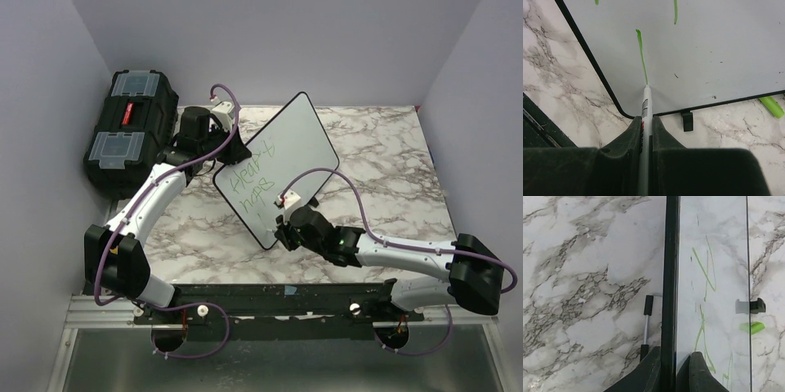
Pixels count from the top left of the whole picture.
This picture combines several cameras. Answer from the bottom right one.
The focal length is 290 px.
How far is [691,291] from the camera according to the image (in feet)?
0.496

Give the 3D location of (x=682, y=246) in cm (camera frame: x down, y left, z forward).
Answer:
(-2.3, -1.4, 14.0)

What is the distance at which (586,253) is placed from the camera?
384 mm

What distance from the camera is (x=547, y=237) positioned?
378 mm

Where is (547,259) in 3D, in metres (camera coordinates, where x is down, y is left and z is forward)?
(-0.041, 0.128, 0.370)

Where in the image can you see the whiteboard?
[710, 223]

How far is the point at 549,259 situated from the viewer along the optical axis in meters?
0.371

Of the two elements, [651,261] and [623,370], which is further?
[651,261]

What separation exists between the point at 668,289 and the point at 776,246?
15.83 inches

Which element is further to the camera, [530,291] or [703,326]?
[530,291]

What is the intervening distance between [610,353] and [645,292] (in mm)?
92

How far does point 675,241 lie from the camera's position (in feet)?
0.438

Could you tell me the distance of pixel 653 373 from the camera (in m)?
0.107

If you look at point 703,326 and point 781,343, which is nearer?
point 703,326

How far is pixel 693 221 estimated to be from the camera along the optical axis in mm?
165

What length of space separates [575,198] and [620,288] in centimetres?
13.2

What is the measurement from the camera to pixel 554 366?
1.110 ft

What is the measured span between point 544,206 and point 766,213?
338 millimetres
